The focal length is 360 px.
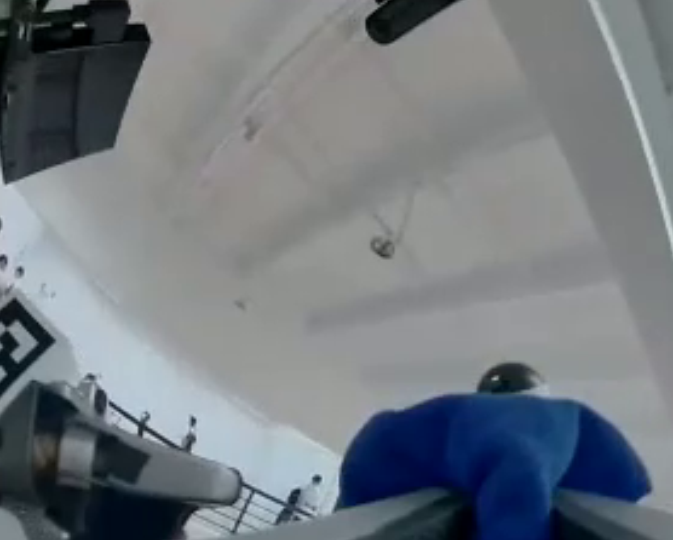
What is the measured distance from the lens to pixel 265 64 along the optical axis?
115.03 inches

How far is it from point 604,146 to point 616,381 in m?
3.420

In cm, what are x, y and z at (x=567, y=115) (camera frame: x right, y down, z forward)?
(52.7, -40.9, 74.8)

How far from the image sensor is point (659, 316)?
36.19 inches

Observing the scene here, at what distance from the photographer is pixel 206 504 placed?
21.9cm

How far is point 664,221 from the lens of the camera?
727 millimetres

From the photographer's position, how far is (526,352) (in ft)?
11.108

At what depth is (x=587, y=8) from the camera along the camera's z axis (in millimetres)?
579

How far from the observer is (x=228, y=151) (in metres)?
3.891

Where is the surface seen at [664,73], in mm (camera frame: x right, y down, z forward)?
(1756, -1281, 1436)

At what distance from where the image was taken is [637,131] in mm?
653

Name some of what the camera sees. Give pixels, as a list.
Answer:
- cloth (492, 490)
